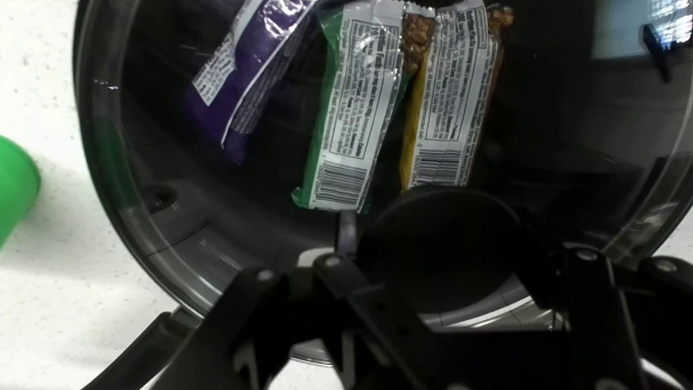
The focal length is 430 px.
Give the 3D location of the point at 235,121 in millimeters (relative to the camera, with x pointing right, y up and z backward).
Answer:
(-55, 37, -213)

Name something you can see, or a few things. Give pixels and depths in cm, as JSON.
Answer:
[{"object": "black knob", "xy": [438, 245], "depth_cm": 14.7}, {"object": "glossy purple packet", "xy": [239, 80], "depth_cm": 19.9}, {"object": "yellow-edged bar", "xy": [451, 98], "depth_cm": 21.8}, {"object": "green-edged bar", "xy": [353, 104], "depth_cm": 21.3}]

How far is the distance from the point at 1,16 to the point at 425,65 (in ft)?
0.697

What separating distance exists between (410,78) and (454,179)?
0.069 metres

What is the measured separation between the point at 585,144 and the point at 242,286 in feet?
0.734

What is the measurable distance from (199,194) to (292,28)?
0.408 feet

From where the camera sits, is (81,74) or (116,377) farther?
(116,377)

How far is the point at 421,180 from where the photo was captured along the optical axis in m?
0.249

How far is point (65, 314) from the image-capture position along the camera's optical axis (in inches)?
13.93

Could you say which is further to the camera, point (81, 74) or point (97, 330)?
point (97, 330)

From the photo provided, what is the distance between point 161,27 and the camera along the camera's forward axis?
0.210 metres

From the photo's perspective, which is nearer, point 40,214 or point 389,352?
point 389,352

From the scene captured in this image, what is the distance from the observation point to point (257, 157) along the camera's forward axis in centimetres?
26.1

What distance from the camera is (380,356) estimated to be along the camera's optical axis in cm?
8.4

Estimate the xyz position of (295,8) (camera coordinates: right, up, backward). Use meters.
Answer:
(-0.022, 0.079, -0.180)

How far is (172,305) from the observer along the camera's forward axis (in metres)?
0.354

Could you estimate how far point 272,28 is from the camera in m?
0.183

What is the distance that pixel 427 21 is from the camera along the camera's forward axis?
201 mm
